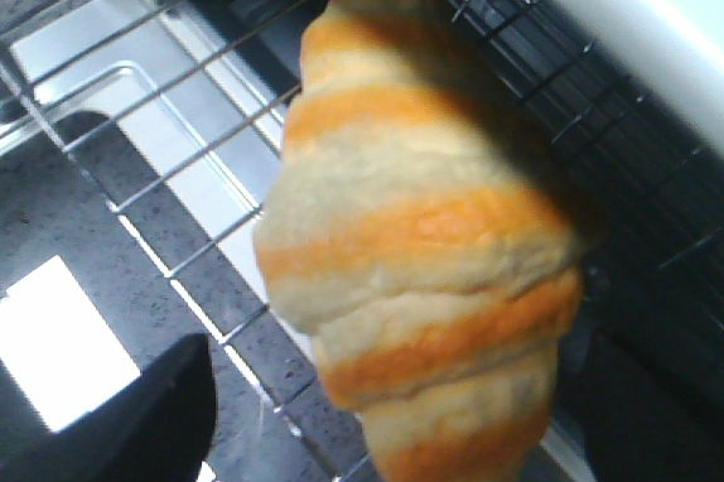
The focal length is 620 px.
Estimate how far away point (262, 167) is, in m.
0.222
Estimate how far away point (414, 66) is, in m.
0.147
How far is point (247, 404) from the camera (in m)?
0.223
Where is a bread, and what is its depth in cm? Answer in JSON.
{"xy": [424, 235], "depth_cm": 12.9}
